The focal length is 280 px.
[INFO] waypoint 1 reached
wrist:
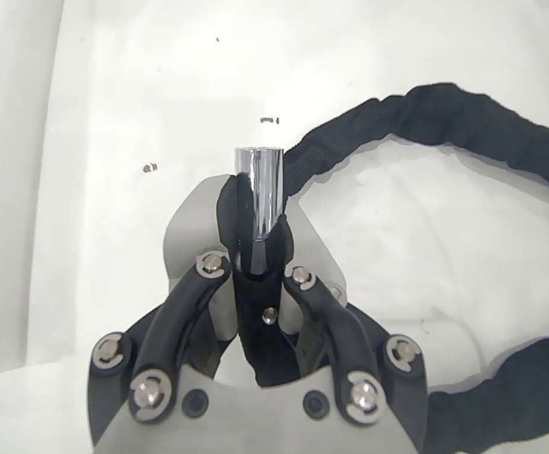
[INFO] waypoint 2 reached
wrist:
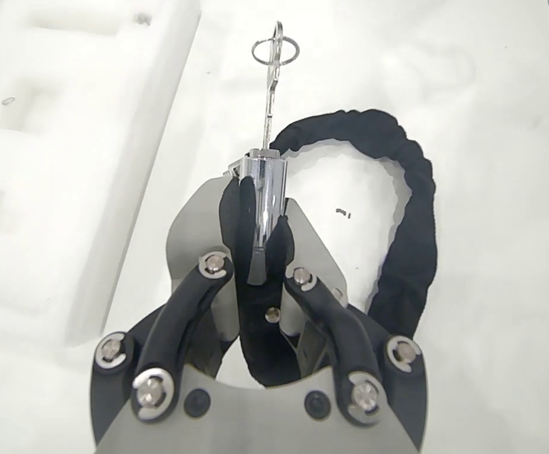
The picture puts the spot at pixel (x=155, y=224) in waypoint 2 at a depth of 220mm.
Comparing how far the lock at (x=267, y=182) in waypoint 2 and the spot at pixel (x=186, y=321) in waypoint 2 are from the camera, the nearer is the spot at pixel (x=186, y=321) in waypoint 2.
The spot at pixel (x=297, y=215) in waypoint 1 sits 113mm from the camera.
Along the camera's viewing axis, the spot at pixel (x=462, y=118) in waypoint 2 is 239mm out.
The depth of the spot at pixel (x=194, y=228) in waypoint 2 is 97mm.
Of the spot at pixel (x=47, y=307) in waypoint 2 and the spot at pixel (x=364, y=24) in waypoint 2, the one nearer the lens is the spot at pixel (x=47, y=307) in waypoint 2.
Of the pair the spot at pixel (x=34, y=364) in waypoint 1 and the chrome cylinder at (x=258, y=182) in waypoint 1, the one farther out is the spot at pixel (x=34, y=364) in waypoint 1.
